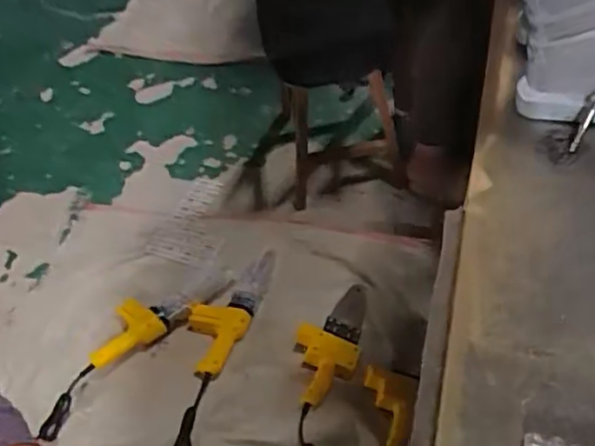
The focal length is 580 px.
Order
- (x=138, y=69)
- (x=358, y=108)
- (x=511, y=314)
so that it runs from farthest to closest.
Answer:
(x=138, y=69) → (x=358, y=108) → (x=511, y=314)

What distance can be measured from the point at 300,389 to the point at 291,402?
3.0cm

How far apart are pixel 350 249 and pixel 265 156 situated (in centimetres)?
39.8

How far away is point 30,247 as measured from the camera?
146.2cm

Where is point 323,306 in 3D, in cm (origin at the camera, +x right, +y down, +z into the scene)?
(6.0, 18.6, 125.0)

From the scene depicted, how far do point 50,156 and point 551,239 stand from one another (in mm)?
1592

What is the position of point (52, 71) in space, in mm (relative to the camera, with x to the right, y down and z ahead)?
(-685, -411, 1892)

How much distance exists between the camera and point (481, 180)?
34.7cm

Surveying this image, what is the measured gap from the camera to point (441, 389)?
0.870ft

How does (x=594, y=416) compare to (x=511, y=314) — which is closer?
(x=594, y=416)

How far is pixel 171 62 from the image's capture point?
1804mm

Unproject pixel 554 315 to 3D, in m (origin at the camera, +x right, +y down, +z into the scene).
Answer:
(0.130, 0.046, 0.276)

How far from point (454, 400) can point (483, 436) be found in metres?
0.022

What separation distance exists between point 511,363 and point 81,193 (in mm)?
1443

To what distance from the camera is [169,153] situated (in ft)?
5.322

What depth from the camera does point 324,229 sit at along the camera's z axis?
1.319 metres

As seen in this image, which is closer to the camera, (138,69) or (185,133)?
(185,133)

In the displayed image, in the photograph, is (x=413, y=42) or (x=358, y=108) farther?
(x=358, y=108)

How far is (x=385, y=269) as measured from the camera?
1190mm

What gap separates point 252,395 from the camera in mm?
1120

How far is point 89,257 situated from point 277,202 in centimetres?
46.4

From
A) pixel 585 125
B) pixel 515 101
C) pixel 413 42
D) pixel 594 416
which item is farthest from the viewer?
pixel 413 42

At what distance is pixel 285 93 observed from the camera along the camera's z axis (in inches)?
65.00
